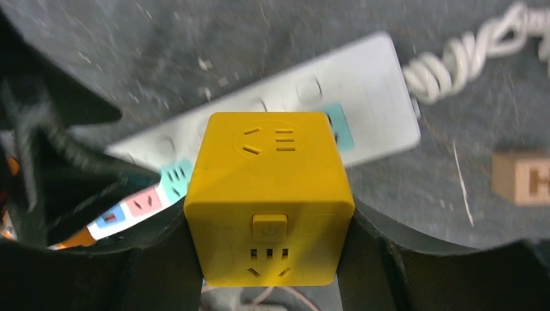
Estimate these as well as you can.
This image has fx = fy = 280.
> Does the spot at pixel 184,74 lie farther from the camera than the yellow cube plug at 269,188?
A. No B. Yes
B
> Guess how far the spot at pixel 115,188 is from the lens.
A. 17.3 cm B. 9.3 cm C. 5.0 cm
A
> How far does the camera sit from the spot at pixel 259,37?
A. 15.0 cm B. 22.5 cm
B
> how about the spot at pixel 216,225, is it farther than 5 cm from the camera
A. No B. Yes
B
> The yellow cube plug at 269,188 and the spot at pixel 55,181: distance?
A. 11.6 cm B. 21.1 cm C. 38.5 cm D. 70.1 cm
A
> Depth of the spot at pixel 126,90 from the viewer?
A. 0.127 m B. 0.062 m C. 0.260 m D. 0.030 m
C
